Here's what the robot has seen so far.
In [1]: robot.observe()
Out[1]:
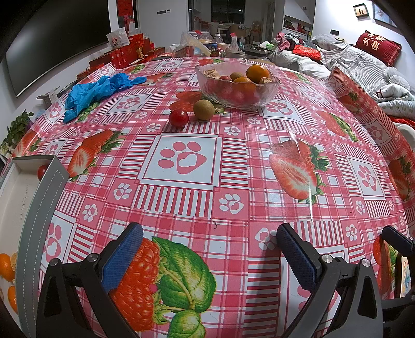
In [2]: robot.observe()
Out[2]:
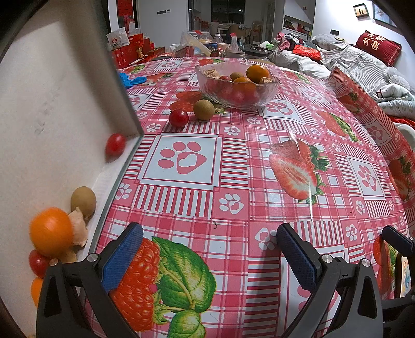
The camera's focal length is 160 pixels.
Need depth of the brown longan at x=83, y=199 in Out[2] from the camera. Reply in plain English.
Roughly 10.1 cm from the viewpoint.
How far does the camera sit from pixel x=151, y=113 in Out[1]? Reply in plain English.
About 20.8 cm from the camera.
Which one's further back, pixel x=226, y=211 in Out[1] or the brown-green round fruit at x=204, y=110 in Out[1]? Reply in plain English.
The brown-green round fruit at x=204, y=110 in Out[1] is further.
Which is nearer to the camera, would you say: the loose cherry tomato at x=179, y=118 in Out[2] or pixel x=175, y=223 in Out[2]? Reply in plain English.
Pretty sure it's pixel x=175, y=223 in Out[2].
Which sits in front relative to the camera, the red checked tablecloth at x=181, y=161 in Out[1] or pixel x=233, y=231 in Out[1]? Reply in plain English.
Pixel x=233, y=231 in Out[1] is closer to the camera.
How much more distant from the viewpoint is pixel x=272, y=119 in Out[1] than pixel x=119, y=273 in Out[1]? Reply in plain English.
13.1 cm behind.
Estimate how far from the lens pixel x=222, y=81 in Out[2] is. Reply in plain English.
17.0 cm.
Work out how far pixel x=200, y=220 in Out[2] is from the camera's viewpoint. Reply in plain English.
11.8 cm, roughly.
